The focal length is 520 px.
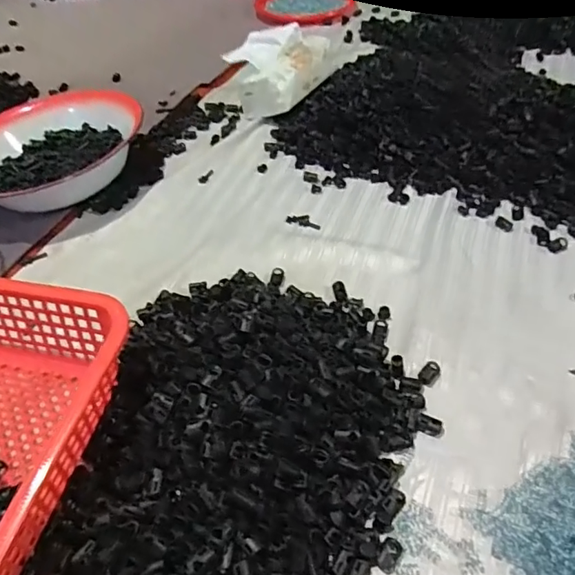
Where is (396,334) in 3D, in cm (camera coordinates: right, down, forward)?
(10.3, 4.5, 49.1)

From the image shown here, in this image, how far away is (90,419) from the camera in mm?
418

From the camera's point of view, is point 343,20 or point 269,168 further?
point 343,20

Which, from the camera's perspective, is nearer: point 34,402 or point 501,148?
point 34,402

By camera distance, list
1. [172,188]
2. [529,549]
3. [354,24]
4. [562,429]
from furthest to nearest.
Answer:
[354,24] > [172,188] > [562,429] > [529,549]

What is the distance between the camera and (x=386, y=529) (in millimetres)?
369

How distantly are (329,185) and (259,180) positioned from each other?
0.094 meters

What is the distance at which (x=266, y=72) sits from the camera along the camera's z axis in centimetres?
74.9

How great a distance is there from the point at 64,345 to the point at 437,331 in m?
0.346

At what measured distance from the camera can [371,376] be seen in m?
0.436

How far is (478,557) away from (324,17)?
42.39 inches

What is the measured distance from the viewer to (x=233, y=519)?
347 mm

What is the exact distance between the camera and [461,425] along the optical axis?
0.425m

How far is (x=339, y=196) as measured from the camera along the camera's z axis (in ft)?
2.156

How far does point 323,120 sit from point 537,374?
44.1cm

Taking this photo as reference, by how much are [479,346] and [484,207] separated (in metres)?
0.211

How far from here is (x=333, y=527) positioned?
360 millimetres

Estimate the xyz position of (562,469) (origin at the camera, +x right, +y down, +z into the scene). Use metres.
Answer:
(0.207, 0.137, 0.389)

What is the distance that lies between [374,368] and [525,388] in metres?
0.132

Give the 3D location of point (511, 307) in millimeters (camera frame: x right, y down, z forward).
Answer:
(222, 20, 514)

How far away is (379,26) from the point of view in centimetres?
103.9

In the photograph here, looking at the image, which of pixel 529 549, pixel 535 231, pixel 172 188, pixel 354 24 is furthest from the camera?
pixel 354 24
